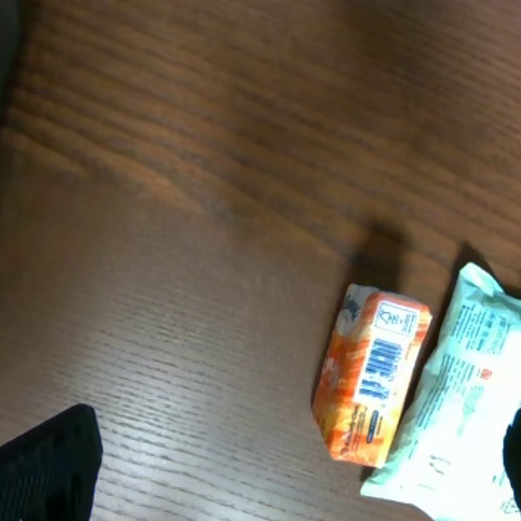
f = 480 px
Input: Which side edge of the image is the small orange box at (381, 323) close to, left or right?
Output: right
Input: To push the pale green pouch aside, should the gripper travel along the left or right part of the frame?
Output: right
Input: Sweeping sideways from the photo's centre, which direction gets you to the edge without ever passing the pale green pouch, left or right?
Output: left
